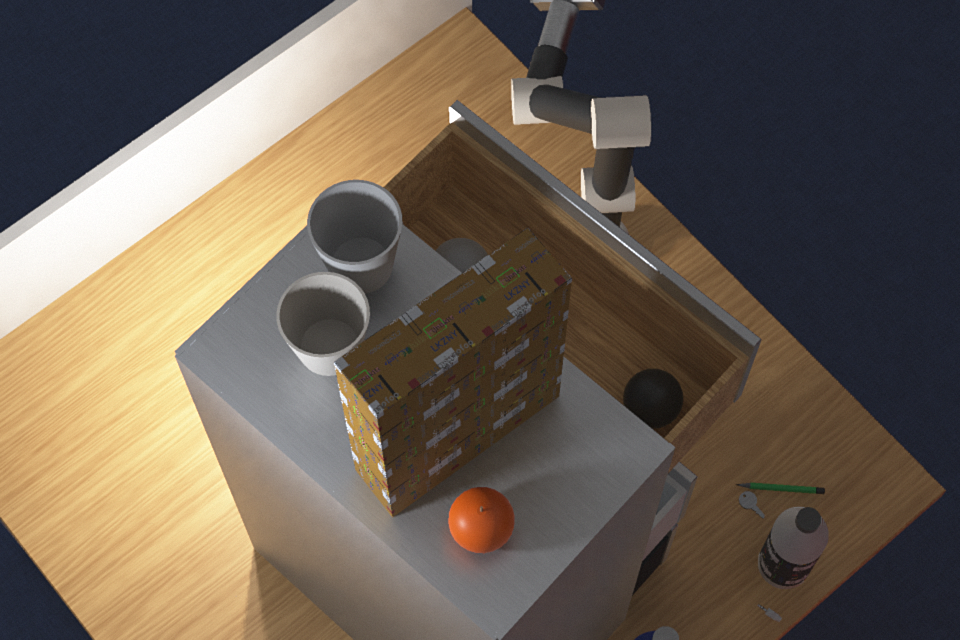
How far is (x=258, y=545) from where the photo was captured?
7.702ft

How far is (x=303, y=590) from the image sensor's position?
2353 millimetres

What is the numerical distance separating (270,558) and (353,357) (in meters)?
0.933

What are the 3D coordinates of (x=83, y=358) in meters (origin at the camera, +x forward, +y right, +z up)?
(2.511, -0.552, -0.054)

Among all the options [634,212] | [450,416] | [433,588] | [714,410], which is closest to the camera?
[450,416]

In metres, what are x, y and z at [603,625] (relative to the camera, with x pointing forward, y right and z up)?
(2.221, 0.152, -0.376)

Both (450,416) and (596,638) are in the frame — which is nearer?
(450,416)

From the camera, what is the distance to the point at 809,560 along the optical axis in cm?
225.7

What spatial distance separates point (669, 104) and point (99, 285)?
1.354m

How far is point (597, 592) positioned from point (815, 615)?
47.72 inches

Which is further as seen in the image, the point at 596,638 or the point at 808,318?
the point at 808,318

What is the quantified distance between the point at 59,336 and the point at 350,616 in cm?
62.8

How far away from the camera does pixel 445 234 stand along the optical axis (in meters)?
2.019

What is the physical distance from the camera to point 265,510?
2.088 meters

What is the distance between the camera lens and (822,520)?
89.06 inches

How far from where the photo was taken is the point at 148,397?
2.488 meters

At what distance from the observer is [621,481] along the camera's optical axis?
173.1 cm
